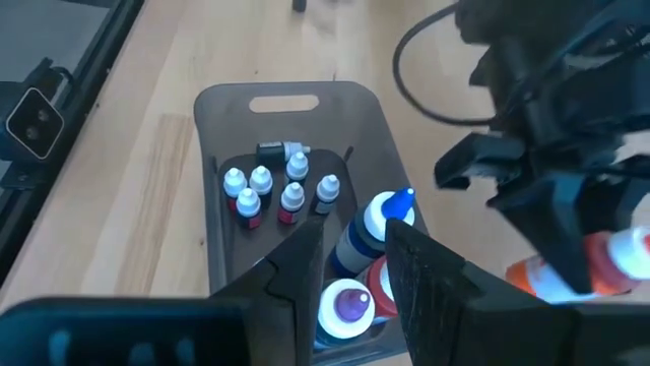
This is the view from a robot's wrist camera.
Query: Swinging the camera left or right would put the orange bottle at [616, 250] closer to the centre of view. Which is it?
Result: right
Query: If someone blew on the orange bottle at [616, 250] from the side facing the middle of the photo, which way would it drift in the image, left or right?
Result: right
